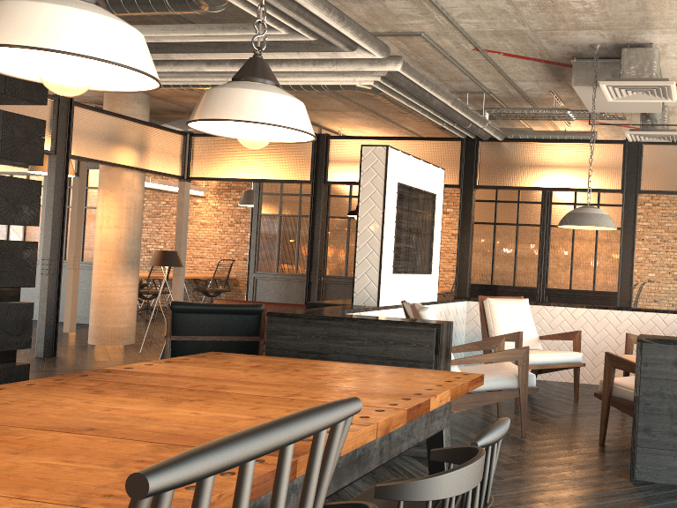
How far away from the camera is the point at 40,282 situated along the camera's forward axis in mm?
8856

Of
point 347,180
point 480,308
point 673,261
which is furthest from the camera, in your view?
point 673,261

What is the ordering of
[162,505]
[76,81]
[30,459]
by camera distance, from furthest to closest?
1. [76,81]
2. [30,459]
3. [162,505]

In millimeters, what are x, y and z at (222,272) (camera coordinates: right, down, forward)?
(-2210, 386, 16111)

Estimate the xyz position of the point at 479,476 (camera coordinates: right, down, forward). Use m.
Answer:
(0.33, 0.53, 1.74)

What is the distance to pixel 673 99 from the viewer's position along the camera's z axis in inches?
228

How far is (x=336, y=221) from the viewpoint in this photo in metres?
10.8

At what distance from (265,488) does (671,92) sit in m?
5.29

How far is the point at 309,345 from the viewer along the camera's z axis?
16.1 feet

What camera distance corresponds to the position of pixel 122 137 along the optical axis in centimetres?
966

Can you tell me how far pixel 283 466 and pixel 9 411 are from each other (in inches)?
56.3

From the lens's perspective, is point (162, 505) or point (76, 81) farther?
point (76, 81)

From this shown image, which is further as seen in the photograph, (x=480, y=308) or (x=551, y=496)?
(x=480, y=308)

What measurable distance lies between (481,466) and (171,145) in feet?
30.0

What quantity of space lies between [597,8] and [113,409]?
436cm

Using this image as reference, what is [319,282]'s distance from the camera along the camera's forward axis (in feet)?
31.8

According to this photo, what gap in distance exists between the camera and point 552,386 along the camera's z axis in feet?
23.4

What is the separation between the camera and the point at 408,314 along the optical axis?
18.0 ft

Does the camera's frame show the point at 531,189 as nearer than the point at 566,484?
No

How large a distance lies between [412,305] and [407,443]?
2917 millimetres

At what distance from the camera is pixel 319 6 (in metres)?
4.71

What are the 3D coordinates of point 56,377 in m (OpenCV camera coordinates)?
(-0.82, 0.38, 2.56)

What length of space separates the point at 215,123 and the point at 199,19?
14.8 feet
